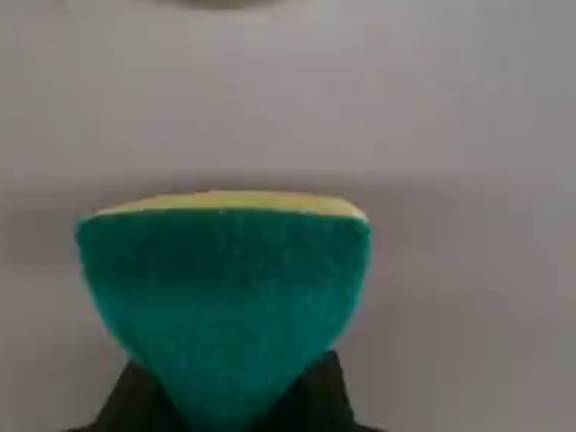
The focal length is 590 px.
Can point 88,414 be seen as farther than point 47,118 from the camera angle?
Yes

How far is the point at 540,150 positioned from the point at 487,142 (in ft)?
0.065

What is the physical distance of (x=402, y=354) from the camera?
235 millimetres

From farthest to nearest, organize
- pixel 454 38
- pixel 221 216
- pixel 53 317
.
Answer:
pixel 53 317, pixel 454 38, pixel 221 216

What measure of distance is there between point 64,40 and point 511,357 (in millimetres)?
210

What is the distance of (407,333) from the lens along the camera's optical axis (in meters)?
0.233

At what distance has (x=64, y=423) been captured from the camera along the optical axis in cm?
24.2

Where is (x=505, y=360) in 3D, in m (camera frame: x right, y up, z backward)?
(0.086, -0.057, -0.235)

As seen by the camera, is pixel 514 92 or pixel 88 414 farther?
pixel 88 414

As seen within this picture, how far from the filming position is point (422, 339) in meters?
0.233

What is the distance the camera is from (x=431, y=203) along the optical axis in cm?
22.2

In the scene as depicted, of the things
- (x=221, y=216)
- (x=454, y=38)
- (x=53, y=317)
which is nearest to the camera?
(x=221, y=216)

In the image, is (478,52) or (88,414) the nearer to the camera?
(478,52)

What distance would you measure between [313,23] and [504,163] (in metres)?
0.087

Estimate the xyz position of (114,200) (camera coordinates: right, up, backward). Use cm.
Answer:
(-6.7, 0.6, -22.2)

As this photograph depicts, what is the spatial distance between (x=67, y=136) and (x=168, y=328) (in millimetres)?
128

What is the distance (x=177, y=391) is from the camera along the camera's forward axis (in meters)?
0.119

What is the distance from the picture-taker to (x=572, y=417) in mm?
240

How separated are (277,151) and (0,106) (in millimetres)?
105

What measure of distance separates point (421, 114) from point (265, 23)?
66mm

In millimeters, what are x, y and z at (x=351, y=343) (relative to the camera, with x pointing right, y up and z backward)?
(25, -50, -234)

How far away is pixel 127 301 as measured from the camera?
11.6 cm

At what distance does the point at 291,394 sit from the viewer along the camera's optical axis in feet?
0.407
